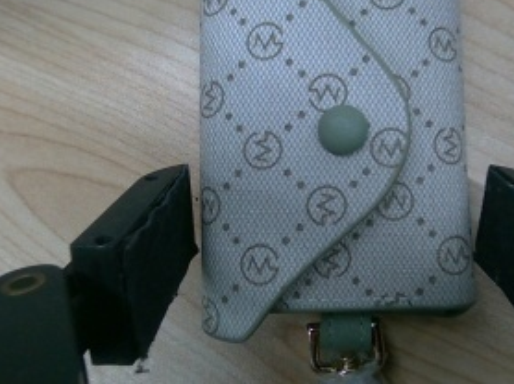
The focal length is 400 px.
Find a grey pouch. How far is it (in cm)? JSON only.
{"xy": [333, 126], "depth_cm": 7.1}
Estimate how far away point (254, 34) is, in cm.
7.7
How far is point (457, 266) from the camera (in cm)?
7.7
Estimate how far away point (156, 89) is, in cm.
11.5
